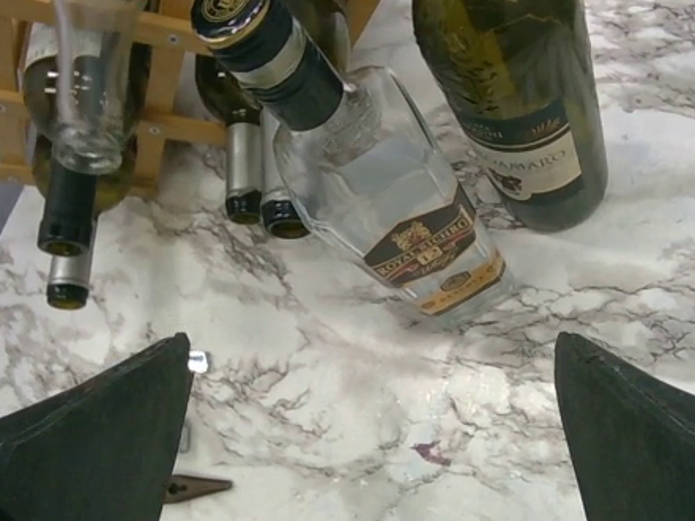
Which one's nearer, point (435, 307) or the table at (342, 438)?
Point (435, 307), by the look of it.

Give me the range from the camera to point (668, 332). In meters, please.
Maybe 0.359 m.

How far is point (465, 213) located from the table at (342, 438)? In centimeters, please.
Straight line: 20.7 cm.

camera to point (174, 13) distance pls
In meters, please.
Looks like 0.394 m.

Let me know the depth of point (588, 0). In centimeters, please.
Depth: 46.1 cm.

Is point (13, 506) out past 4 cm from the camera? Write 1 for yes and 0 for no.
1

